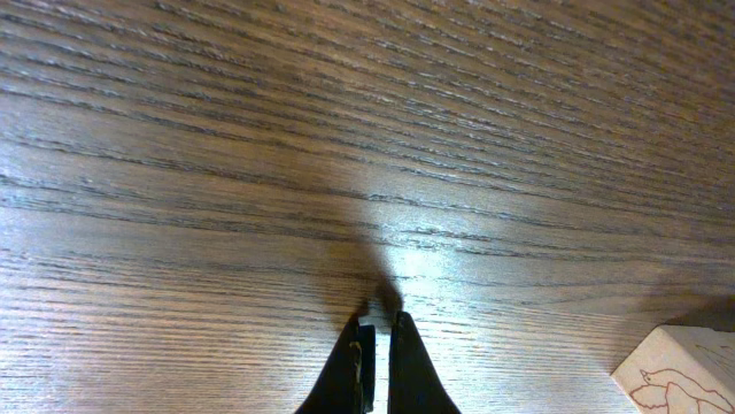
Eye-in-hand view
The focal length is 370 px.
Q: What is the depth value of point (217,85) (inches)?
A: Point (217,85) sits about 2.4 in away.
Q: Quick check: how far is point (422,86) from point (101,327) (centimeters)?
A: Roughly 8.3 cm in a straight line.
